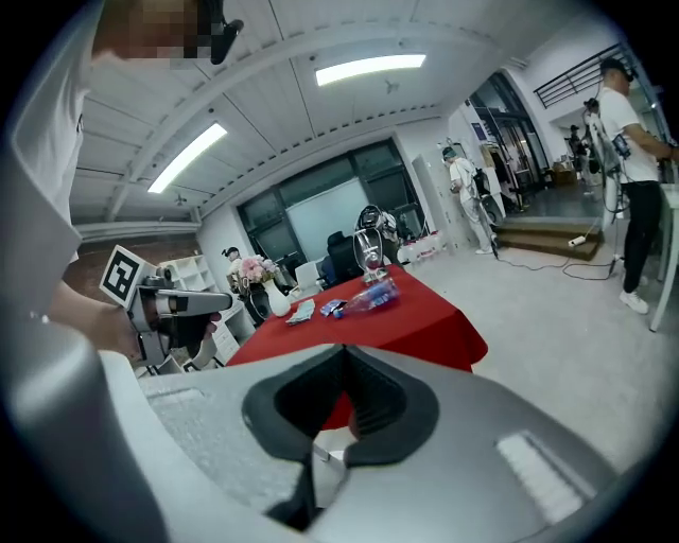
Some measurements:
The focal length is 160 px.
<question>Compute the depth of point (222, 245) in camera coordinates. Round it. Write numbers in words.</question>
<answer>two hundred seventy-eight centimetres</answer>
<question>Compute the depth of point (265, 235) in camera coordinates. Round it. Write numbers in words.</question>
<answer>three hundred twenty centimetres</answer>
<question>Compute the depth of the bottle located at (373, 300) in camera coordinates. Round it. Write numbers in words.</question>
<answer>forty-nine centimetres</answer>
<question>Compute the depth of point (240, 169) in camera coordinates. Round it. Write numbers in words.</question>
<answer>two hundred twenty-eight centimetres</answer>
